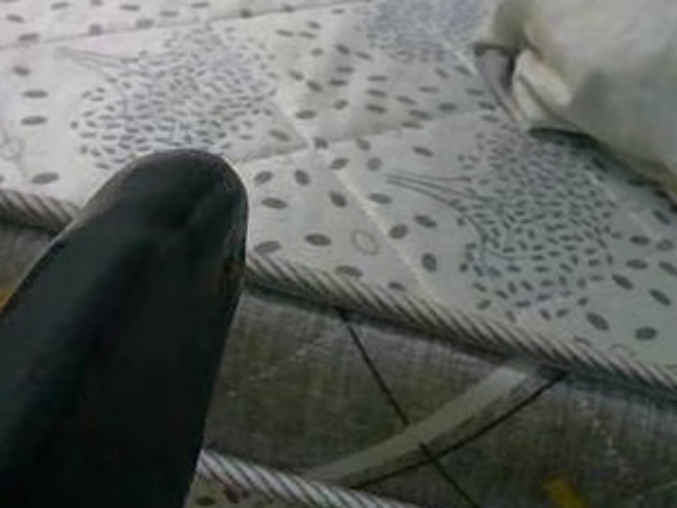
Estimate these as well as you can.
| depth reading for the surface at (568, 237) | 32.8 centimeters |
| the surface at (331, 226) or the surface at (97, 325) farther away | The surface at (331, 226) |
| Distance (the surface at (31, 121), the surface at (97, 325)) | 29.0 centimeters |
